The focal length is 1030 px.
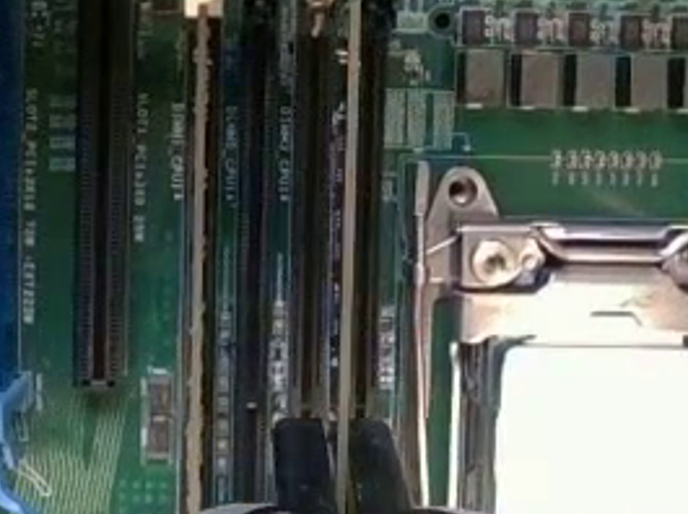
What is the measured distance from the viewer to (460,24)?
0.19m

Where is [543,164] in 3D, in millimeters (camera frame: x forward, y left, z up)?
(198, -38, 18)

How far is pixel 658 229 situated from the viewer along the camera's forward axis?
0.657ft

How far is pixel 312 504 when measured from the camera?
0.403 ft

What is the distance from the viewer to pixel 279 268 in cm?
19.4

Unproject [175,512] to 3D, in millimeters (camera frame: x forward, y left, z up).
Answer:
(201, 33, -49)

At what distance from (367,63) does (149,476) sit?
0.291 ft

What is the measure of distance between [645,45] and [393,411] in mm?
85

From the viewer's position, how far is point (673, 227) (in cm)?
20.0

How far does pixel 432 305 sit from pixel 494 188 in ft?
0.08

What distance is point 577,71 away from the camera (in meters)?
0.19

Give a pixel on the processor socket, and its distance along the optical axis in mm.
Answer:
(608, 362), 200 mm

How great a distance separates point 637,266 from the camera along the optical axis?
0.20 metres

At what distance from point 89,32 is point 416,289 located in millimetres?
77

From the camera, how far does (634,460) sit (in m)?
0.20
